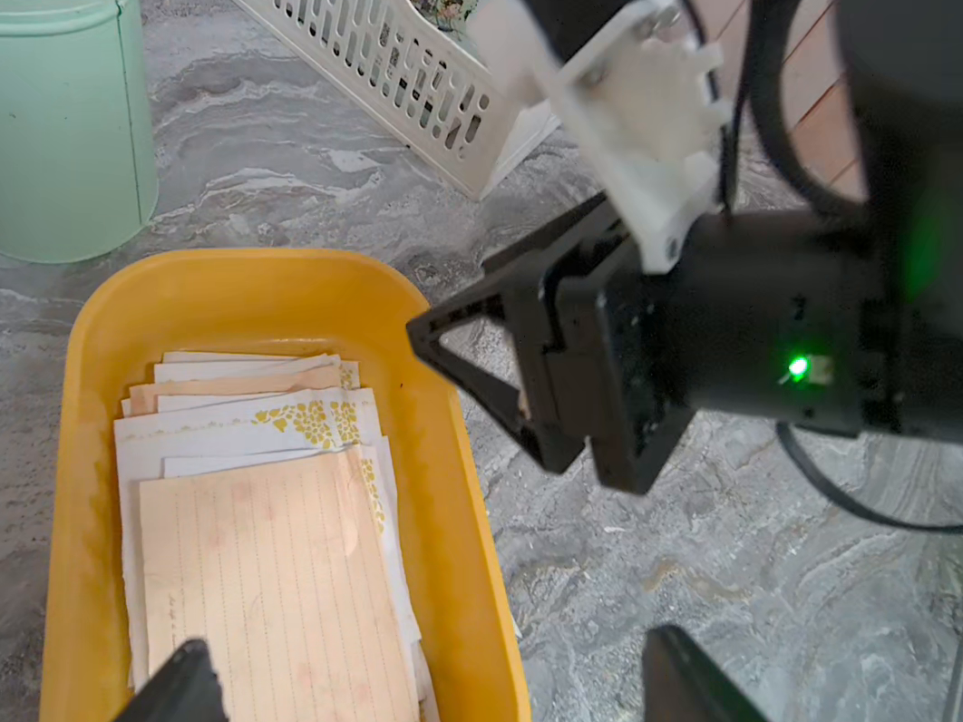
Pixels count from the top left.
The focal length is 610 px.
> With pixel x growing to the right, is the gripper's x-coordinate smaller or larger than the mint green cup at 9,53's in the camera image?
larger
> From the camera's view, to sweep the mint green cup at 9,53 away from the gripper, do you sweep to the right?
no
> Where would you grab the yellow tub at 263,302, its right or left side, to pull it out toward the nearest side edge of the image?
left
